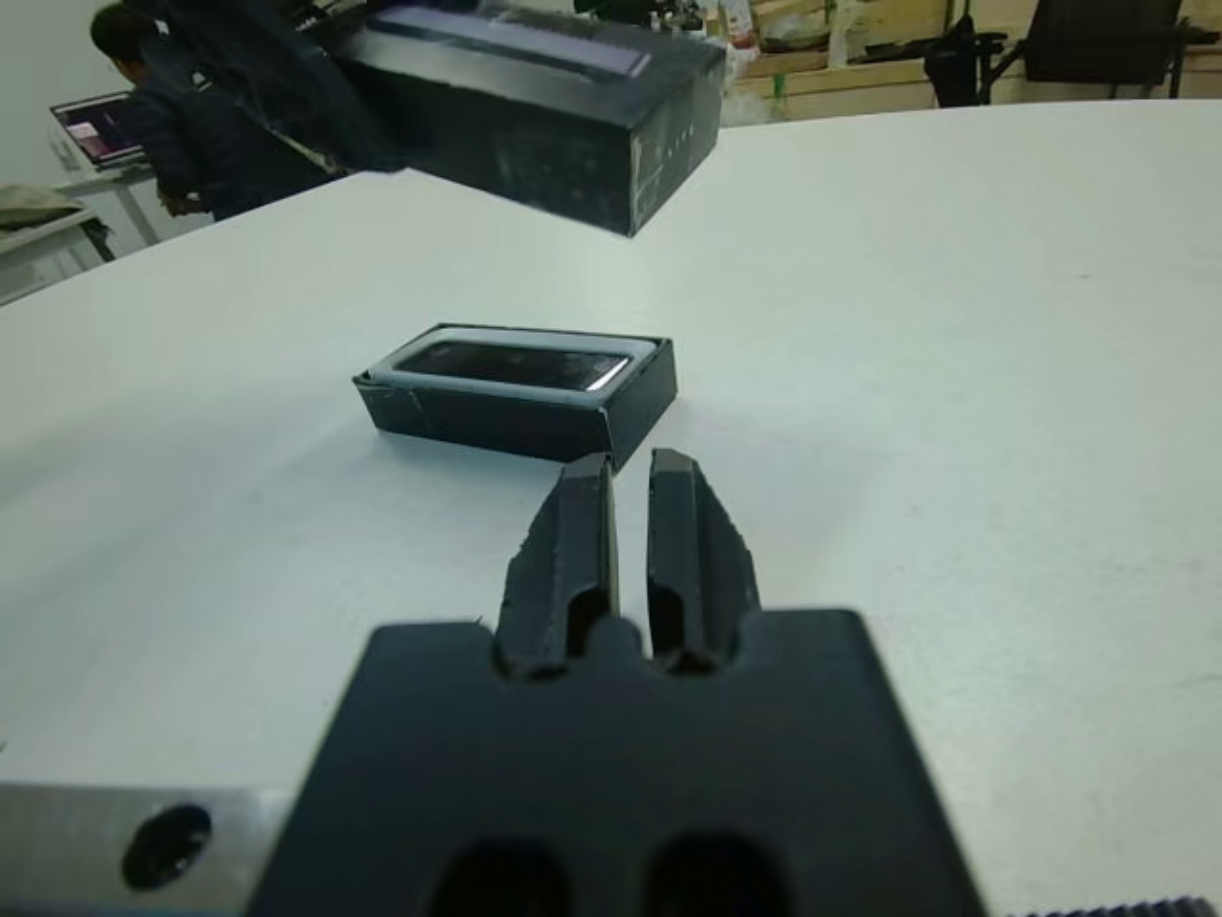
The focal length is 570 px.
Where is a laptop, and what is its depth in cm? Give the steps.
Pixel: (90, 123)
Edge pixels: (88, 99), (106, 166)
Span in pixels = √((106 - 88)² + (166 - 99)²) = 69 px
True span ≈ 27.5 cm
Depth = focal length × true span / span in pixels = 570 × 27.5 / 69 = 227.2 cm
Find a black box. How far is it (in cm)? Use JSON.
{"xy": [554, 430], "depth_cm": 17.6}
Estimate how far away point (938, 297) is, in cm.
23.4
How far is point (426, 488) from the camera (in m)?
0.18
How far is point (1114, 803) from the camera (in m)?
0.09
